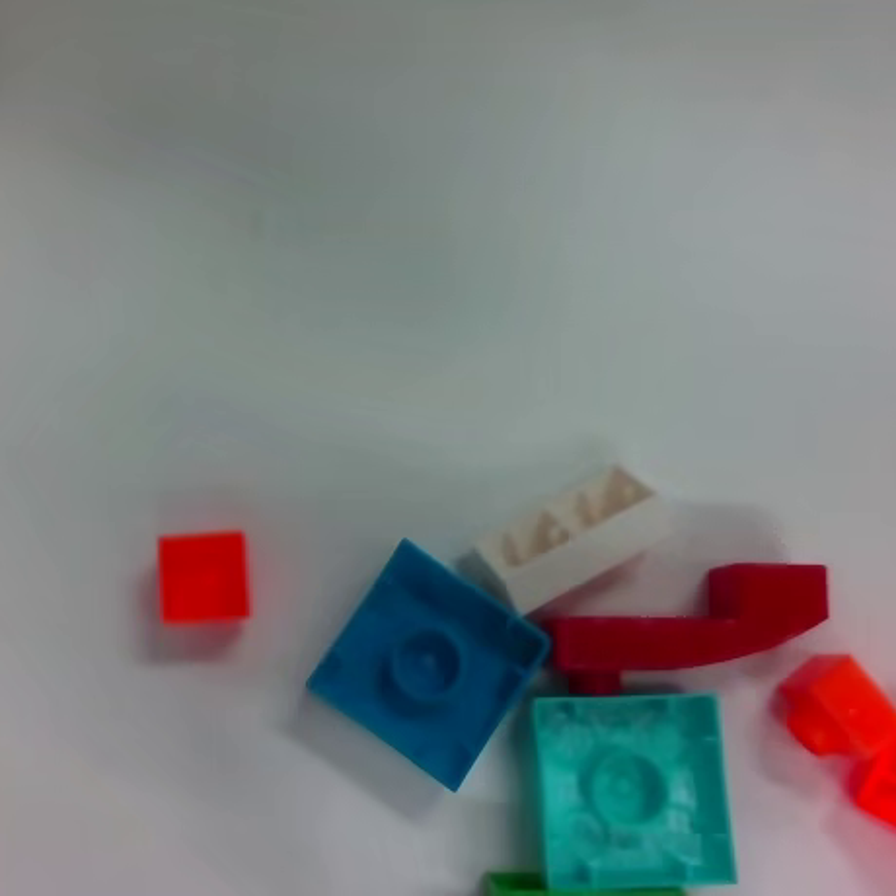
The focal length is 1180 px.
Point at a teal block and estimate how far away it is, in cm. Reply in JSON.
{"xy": [634, 774], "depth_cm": 20.6}
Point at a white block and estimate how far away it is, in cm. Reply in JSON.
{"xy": [595, 526], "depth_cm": 20.9}
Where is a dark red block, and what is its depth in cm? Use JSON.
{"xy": [762, 604], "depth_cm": 20.5}
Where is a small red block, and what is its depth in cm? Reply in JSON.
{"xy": [205, 583], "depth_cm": 21.0}
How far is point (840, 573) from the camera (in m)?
0.22
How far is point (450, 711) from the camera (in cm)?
20.7
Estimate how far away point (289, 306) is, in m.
0.23
